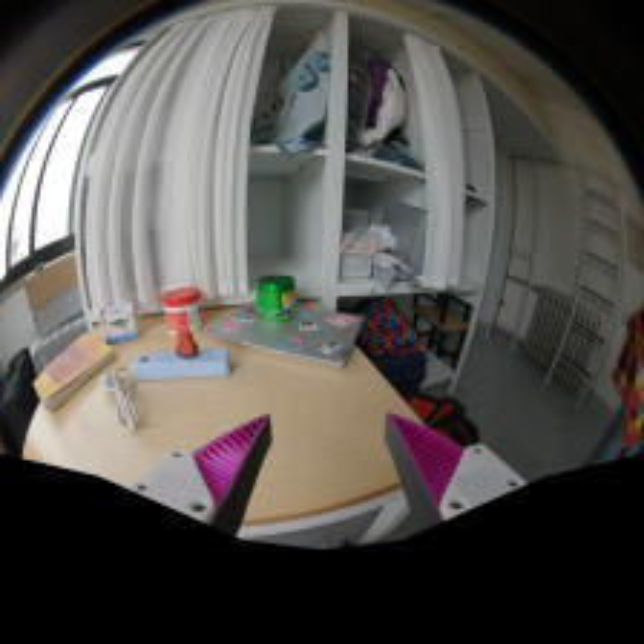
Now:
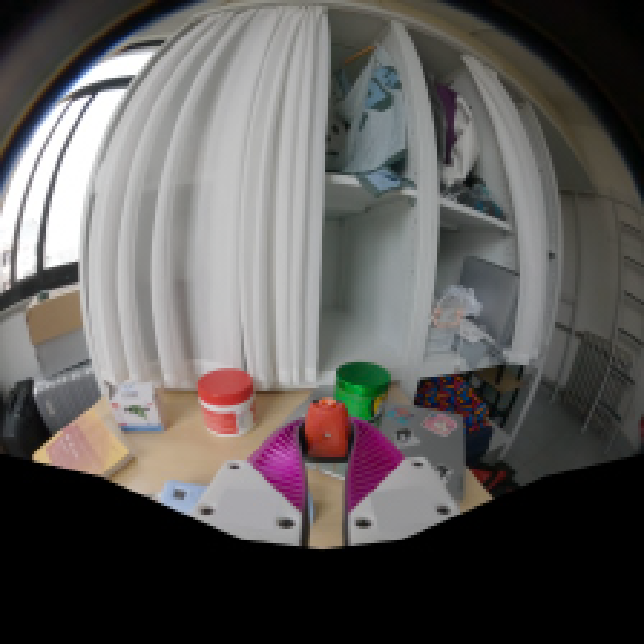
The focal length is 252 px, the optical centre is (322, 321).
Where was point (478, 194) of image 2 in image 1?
[394, 149]
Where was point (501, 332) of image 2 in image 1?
[415, 260]
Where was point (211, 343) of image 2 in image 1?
[172, 273]
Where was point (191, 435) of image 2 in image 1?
[157, 337]
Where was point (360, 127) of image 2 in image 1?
[290, 105]
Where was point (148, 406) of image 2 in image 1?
[128, 318]
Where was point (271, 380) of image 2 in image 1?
[214, 293]
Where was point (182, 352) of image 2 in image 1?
[152, 280]
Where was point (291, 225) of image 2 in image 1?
[225, 183]
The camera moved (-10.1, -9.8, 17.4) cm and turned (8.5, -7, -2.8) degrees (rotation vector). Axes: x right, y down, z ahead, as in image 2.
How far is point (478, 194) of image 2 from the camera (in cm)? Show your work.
In image 1: (394, 149)
Lens distortion: too large to triangulate
Depth ≈ 56.8 cm
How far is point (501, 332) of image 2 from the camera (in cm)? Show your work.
In image 1: (415, 260)
Lens distortion: too large to triangulate
Depth ≈ 57.1 cm
